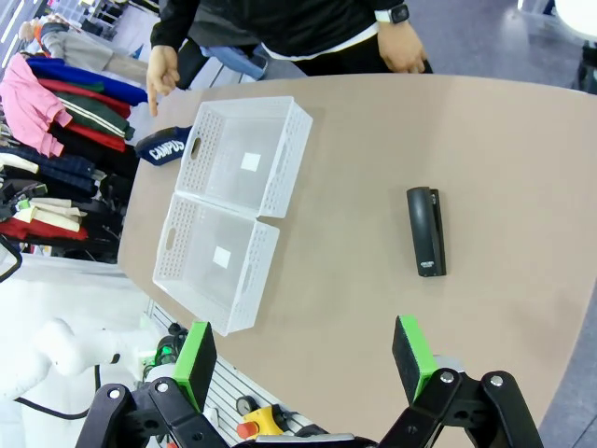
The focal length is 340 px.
Query: After spinning the image a full circle, would the black stapler lie left or right of centre?
Result: right
Query: With the camera held level facing north, which way from centre lies the black stapler, west or east?
Result: east
